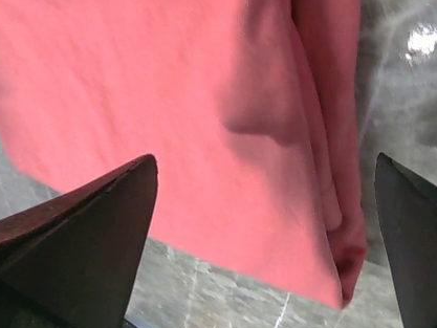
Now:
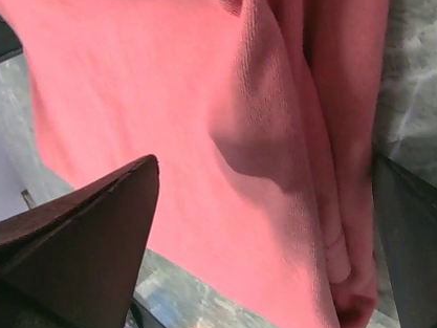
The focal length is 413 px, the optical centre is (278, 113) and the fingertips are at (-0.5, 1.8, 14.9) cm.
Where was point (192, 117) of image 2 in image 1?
[184, 87]
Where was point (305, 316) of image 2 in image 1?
[305, 264]
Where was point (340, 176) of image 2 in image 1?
[328, 123]
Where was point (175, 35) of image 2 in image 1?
[167, 3]
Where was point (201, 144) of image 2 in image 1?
[194, 113]
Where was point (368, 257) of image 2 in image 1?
[356, 203]
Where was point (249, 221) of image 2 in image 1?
[246, 179]
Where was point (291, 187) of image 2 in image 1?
[287, 135]
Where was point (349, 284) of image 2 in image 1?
[341, 233]
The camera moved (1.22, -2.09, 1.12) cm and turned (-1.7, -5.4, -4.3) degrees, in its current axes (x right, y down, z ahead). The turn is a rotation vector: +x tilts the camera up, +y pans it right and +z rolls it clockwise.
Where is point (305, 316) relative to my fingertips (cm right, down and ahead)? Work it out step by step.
Match in image 1: (305, 264)
Lens distortion: small
With the camera's turn undone = (305, 264) rotated by (1.7, 5.4, 4.3) degrees = (333, 255)
Disparity in y = 255 - 316 = -61 px
Pixels from centre = 255 - 113 = 142 px
Depth = (focal length * move down - pixels from centre * move ahead) / disparity = (413 * (-2.09) - 142 * 1.12) / (-61) = (-863.17 - 159.04) / (-61) = -1022.21 / (-61) = 16.8 cm
Right of the camera = (x - centre x) * depth / focal length = (305 - 278) * 16.8 / 413 = 1.1 cm
Down from the camera = (y - centre y) * depth / focal length = (316 - 113) * 16.8 / 413 = 8.3 cm
From the fingertips = (right, down, depth) - fingertips = (1.1, 8.3, 16.8) - (-0.5, 1.8, 14.9) = (1.6, 6.5, 1.9) cm
Is that point where the fingertips would close? no
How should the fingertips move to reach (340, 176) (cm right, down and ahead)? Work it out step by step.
Match in image 1: (328, 123)
Lens distortion: small
With the camera's turn undone = (328, 123) rotated by (1.7, 5.4, 4.3) degrees = (368, 116)
Disparity in y = 116 - 176 = -60 px
Pixels from centre = 116 - 113 = 3 px
Depth = (focal length * move down - pixels from centre * move ahead) / disparity = (413 * (-2.09) - 3 * 1.12) / (-60) = (-863.17 - 3.36) / (-60) = -866.53 / (-60) = 14.4 cm
Right of the camera = (x - centre x) * depth / focal length = (340 - 278) * 14.4 / 413 = 2.2 cm
Down from the camera = (y - centre y) * depth / focal length = (176 - 113) * 14.4 / 413 = 2.2 cm
From the fingertips = (right, down, depth) - fingertips = (2.2, 2.2, 14.4) - (-0.5, 1.8, 14.9) = (2.7, 0.4, -0.5) cm
Is that point where the fingertips would close? maybe
